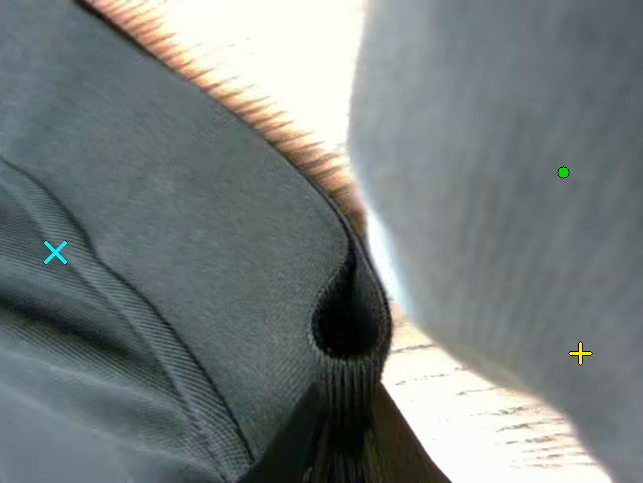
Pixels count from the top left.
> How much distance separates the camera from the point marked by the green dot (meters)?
0.118 m.
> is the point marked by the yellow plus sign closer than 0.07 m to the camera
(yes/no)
No.
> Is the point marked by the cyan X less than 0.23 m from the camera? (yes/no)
Yes.
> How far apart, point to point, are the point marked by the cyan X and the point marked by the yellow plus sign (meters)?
0.192 m.
